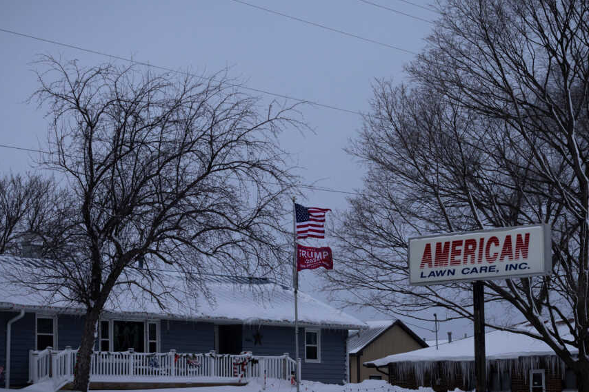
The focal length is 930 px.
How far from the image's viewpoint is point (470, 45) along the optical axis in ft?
86.2

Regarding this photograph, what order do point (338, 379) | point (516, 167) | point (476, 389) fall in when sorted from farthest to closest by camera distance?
point (338, 379), point (516, 167), point (476, 389)

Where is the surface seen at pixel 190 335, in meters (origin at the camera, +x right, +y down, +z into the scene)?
(-3.90, 5.20, 34.74)

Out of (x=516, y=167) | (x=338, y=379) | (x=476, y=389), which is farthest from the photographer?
(x=338, y=379)

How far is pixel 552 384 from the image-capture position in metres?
39.9

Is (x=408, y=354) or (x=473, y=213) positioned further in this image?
(x=408, y=354)

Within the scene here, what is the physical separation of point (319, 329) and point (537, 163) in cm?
1497

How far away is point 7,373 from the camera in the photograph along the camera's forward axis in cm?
2853

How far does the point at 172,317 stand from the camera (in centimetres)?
3305

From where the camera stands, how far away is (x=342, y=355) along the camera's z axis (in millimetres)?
39576

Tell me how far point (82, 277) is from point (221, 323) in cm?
1186

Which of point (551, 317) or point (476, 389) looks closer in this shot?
point (476, 389)

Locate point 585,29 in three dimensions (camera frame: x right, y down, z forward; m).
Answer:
(8.21, -4.70, 25.97)

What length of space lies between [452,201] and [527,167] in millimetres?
2355

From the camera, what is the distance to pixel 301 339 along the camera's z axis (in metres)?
37.9

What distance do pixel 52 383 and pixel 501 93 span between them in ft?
51.8

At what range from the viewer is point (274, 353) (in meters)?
36.9

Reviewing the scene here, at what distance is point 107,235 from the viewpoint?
22.6 metres

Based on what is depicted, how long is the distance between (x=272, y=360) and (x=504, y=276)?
15.6 metres

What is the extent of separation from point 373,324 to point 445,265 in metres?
51.8

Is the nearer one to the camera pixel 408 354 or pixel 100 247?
pixel 100 247

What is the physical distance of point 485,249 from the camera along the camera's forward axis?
21.8 meters

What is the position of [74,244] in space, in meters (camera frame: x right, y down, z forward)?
(-5.46, 1.21, 23.08)
